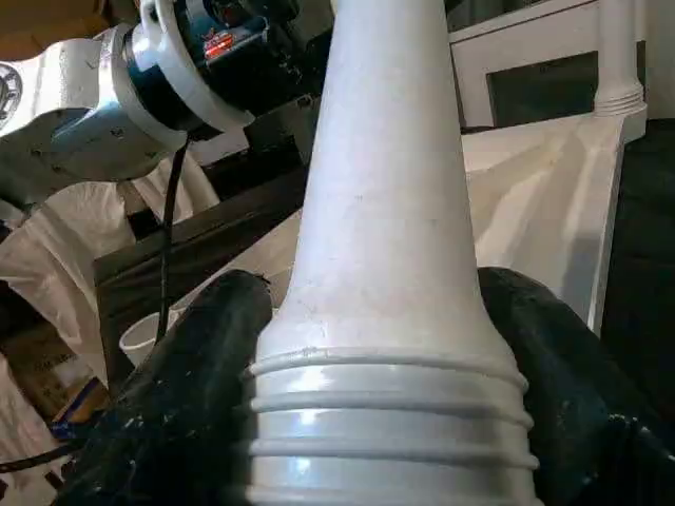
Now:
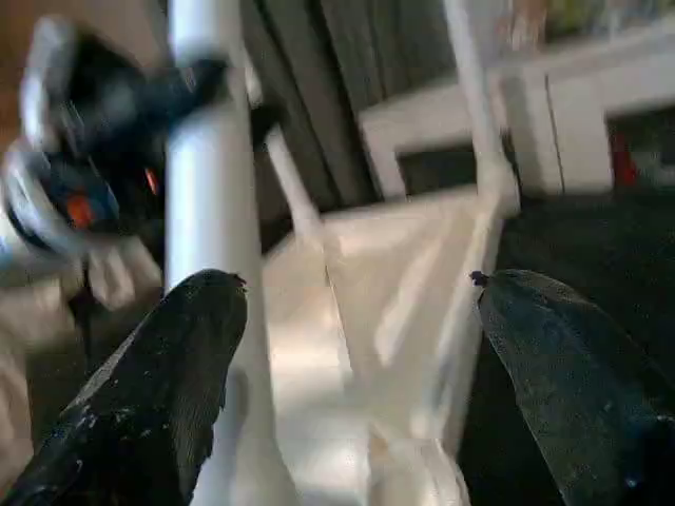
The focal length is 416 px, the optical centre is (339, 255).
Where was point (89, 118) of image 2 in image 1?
out of view
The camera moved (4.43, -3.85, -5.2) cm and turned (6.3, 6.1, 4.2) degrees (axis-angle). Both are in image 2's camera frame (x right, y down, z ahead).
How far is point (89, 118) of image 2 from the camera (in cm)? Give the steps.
Match in image 1: out of view, so can't triangulate
Estimated depth: about 20.6 cm
